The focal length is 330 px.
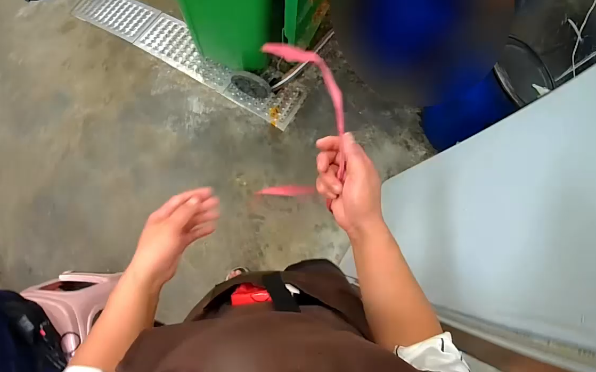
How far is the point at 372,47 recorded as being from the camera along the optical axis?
1.47 meters

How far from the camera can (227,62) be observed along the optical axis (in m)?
1.41

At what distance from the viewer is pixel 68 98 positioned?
129.7 centimetres

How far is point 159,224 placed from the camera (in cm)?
36.7

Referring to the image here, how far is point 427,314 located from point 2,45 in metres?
2.45

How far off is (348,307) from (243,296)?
190 millimetres

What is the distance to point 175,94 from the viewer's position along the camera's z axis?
4.632 feet

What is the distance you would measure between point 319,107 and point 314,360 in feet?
4.70

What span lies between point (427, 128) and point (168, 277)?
149.9 cm

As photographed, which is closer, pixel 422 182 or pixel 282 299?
pixel 282 299

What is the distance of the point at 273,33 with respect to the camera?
1027 mm

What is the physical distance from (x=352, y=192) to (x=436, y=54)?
49.16 inches

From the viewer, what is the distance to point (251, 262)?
133.8cm

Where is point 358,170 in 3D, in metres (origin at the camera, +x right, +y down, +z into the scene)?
(0.073, -0.019, 0.390)

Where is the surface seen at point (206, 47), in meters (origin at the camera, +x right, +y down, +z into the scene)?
(-0.399, -0.631, 1.361)

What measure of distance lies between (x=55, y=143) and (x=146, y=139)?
49.2 centimetres

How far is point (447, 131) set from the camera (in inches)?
59.25

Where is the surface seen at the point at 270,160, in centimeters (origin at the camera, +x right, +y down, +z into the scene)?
(-11.9, -11.4, 144.3)

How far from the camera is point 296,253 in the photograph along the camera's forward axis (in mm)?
1406
